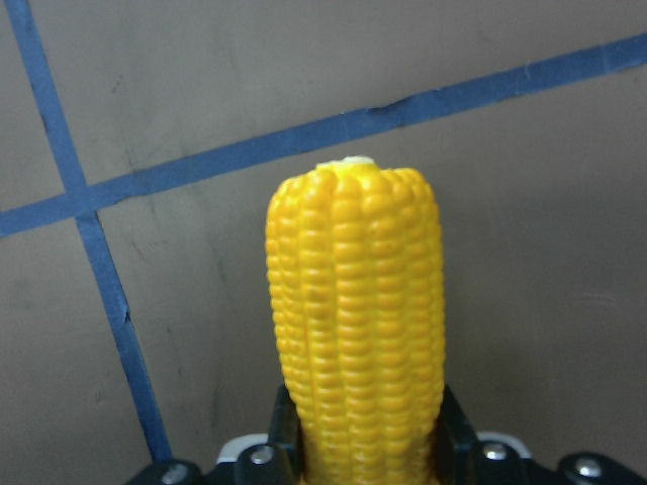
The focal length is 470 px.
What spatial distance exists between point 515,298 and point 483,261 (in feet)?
0.060

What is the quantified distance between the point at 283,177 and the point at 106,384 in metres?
0.119

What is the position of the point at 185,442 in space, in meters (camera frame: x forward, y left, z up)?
(0.201, 0.060, -0.085)

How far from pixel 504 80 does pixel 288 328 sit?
0.113 metres

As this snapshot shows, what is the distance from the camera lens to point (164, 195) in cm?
18.6

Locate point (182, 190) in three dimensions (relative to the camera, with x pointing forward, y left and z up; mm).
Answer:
(184, 56, 21)

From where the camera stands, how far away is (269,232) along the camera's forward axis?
12.6 cm

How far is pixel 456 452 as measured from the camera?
0.115 m

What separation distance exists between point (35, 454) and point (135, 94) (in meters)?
0.168

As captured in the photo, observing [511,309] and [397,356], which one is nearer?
[397,356]

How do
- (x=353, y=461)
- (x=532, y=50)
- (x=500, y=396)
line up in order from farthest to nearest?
(x=500, y=396)
(x=532, y=50)
(x=353, y=461)

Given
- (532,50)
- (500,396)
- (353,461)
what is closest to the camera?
(353,461)

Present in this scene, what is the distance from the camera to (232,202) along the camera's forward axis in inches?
7.17

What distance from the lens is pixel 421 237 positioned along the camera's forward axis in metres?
0.119

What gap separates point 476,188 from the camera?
0.553 ft

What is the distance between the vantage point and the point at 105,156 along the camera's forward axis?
0.611ft

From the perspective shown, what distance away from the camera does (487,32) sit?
16.0cm

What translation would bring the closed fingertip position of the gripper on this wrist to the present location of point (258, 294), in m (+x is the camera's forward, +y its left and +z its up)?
(0.026, 0.039, 0.038)

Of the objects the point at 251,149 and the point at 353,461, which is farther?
the point at 251,149

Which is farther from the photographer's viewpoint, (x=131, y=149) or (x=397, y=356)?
(x=131, y=149)

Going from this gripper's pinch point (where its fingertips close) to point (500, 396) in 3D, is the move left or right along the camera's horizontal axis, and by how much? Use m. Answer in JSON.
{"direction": "right", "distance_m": 0.054}

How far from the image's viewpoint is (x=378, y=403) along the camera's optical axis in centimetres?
12.4

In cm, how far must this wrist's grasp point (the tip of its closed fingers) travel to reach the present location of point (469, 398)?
4.8

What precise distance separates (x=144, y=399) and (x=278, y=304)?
111 mm

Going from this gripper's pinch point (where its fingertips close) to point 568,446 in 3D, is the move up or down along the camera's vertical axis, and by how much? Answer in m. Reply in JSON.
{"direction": "down", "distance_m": 0.020}

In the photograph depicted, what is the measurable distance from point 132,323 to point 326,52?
0.437 ft

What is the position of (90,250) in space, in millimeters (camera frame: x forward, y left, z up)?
(193, 97, -2)
